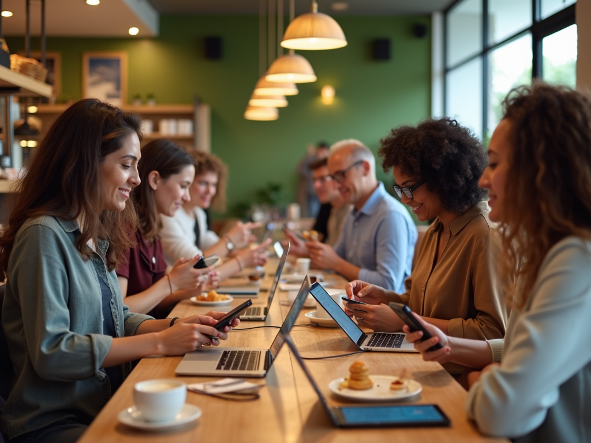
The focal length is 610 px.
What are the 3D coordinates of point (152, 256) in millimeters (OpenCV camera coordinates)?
(-699, 173, 2982)

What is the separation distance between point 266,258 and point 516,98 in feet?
7.66

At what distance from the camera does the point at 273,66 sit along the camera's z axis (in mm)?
4090

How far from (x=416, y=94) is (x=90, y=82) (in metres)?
4.79

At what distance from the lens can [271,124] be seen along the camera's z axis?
9.16 meters

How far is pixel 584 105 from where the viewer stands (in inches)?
50.7

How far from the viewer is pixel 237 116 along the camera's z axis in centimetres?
911

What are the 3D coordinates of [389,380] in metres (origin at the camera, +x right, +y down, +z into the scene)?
(0.23, 0.39, 1.50)

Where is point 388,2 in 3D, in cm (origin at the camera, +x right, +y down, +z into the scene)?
(127, -301, 841)

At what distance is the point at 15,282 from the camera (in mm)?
1613

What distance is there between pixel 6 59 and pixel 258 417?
3.43m

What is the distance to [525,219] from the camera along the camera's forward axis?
51.6 inches

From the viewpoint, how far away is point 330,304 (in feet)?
6.22

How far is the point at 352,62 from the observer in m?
9.13

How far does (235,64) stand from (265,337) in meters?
7.52

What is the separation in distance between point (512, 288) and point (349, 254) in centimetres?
248

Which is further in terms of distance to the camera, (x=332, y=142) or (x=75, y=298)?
(x=332, y=142)

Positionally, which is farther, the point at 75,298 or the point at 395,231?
the point at 395,231

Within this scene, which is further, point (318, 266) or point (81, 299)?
point (318, 266)

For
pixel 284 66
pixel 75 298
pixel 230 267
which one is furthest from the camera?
pixel 284 66

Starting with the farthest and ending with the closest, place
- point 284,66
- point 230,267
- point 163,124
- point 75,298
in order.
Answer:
point 163,124
point 284,66
point 230,267
point 75,298

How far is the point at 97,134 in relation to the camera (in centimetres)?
178

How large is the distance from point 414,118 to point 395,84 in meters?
0.58
